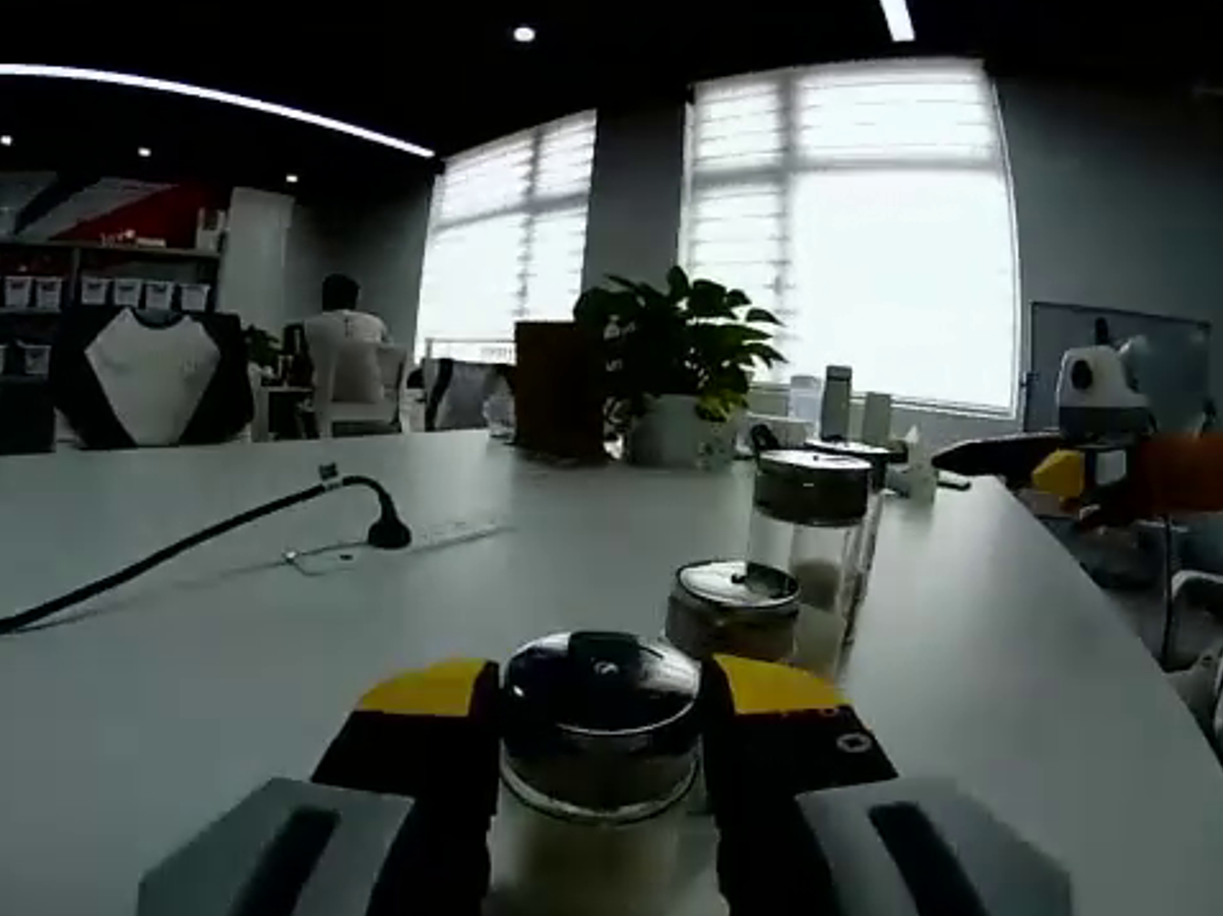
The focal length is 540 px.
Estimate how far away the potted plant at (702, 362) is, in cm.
99.9
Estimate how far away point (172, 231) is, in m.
3.34
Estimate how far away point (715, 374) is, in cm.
96.9
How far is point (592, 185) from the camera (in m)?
3.08
